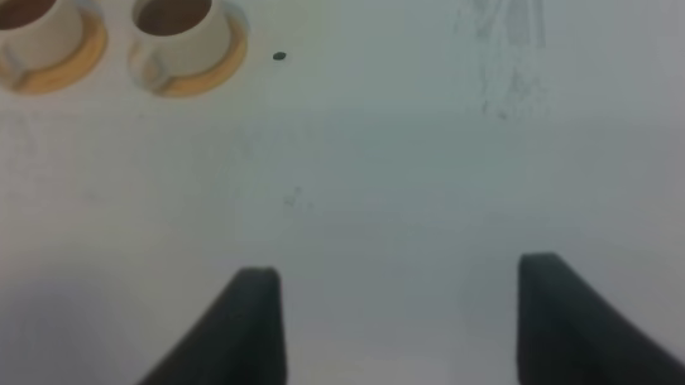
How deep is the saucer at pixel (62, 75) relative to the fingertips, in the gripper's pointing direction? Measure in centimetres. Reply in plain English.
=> The axial distance from the jaws to the saucer at pixel (62, 75) is 35.0 centimetres.
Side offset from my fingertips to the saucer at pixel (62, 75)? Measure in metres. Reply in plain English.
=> Lining my fingers up with the saucer at pixel (62, 75) takes a sideways move of 0.190 metres to the left.
